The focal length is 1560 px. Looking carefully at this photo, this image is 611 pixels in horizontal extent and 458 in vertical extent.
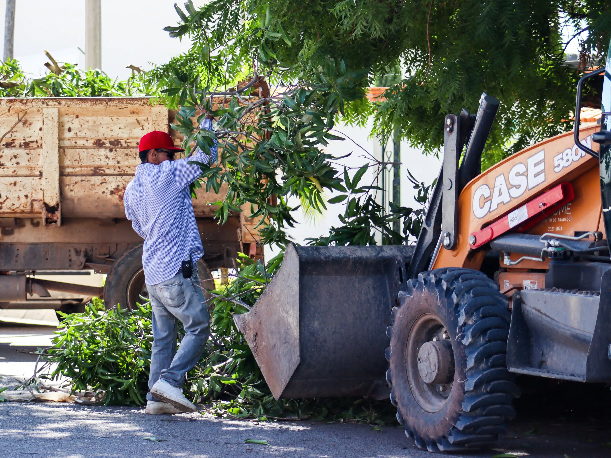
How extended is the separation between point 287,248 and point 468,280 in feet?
6.27

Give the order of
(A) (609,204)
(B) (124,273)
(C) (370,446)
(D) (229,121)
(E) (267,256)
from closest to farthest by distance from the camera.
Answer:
(A) (609,204) → (C) (370,446) → (D) (229,121) → (E) (267,256) → (B) (124,273)

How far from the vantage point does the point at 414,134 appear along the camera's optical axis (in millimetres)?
12466

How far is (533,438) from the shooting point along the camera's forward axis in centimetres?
950

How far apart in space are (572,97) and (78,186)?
6084mm

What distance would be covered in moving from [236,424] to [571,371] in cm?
349

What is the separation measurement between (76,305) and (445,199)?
10665 mm

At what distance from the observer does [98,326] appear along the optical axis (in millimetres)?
12470

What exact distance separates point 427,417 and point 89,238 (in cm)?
881

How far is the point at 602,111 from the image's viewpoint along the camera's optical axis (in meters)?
7.54

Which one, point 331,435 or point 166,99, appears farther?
point 166,99

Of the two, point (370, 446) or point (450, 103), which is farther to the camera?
point (450, 103)

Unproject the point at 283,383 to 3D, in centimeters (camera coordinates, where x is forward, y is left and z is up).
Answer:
(977, 14, -97)

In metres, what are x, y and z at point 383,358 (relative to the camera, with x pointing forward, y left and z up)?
(9.97, -0.50, -0.83)

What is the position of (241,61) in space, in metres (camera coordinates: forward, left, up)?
(12.49, 0.52, 1.34)

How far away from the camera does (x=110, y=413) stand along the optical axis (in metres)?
11.1

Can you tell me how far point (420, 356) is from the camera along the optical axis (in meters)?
8.74

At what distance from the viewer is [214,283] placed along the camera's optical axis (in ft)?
51.9

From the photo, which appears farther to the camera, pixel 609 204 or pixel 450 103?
pixel 450 103

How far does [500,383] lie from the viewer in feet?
26.1

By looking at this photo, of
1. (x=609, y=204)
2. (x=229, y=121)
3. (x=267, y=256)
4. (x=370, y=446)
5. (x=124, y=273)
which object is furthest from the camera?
(x=124, y=273)

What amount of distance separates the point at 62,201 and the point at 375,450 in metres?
8.12

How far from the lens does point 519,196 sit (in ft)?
28.0
